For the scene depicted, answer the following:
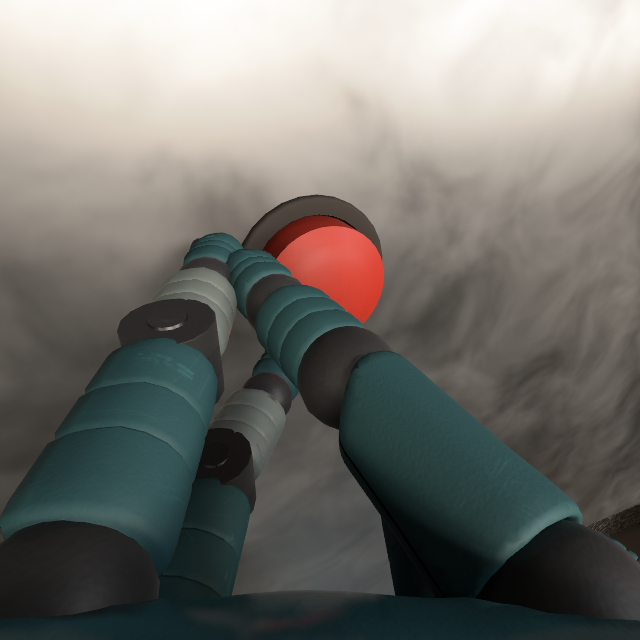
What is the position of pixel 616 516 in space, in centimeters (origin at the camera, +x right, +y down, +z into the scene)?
(210.8, 139.7, 291.9)

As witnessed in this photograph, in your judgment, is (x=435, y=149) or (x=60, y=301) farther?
(x=435, y=149)

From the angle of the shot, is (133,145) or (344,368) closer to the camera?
(344,368)

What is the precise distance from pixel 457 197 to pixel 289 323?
14.2cm

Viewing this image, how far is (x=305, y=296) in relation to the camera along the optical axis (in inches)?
3.45

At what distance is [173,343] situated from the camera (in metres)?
0.071

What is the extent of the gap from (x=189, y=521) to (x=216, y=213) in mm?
108

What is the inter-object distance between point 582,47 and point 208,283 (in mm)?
199

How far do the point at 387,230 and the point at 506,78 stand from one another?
79 mm

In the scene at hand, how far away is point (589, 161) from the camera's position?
21.2cm

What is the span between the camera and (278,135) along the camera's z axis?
149mm

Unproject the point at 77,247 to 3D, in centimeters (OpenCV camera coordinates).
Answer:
(-8.4, -2.5, 14.2)

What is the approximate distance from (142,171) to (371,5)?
0.097 meters

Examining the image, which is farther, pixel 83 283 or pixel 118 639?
pixel 83 283

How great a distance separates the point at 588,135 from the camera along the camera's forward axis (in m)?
0.203

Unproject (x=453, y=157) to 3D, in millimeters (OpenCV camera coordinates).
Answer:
(59, -71, 181)

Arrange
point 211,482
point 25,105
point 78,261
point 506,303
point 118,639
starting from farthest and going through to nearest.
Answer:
point 506,303 → point 78,261 → point 25,105 → point 211,482 → point 118,639

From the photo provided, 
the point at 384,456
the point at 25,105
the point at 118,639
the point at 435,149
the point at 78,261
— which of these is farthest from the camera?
the point at 435,149

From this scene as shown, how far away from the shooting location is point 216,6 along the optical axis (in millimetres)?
126

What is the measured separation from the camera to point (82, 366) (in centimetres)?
16.1

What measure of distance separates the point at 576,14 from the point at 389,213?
11.1cm

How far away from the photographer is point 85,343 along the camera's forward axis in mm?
158

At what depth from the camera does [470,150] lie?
7.17 inches
